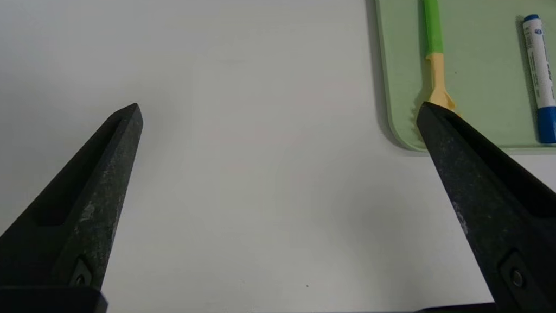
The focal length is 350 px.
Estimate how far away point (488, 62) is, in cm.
38.0
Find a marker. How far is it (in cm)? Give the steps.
Position in the image: (548, 113)
Endpoints: (528, 15), (552, 143)
Apparent size = sqrt((552 - 528)**2 + (143 - 15)**2) = 130 px
Physical size ~ 14.3 cm
Depth = focal length * physical size / apparent size = 350 * 14.3 / 130 = 38.5 cm
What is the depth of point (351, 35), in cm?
36.6
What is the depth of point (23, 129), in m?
0.306
